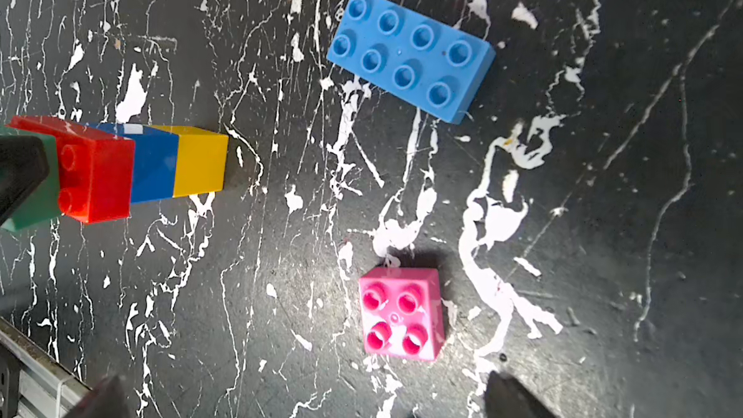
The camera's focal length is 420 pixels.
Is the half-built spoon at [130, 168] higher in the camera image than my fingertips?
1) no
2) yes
2)
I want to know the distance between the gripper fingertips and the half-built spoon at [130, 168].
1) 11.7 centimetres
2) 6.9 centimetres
1)
